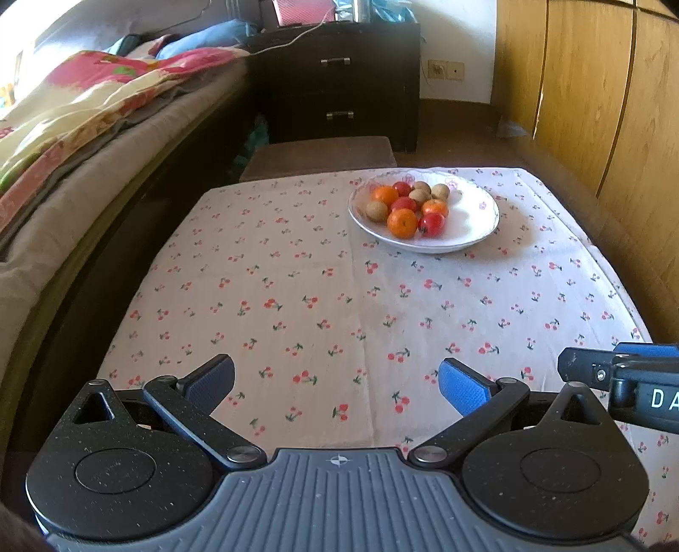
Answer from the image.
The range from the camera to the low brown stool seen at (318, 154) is 56.2 cm.
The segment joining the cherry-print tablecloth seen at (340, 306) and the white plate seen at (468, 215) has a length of 21.5 cm.
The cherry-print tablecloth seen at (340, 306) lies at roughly 30.6 cm from the camera.
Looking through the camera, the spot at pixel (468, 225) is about 36.7 cm away.
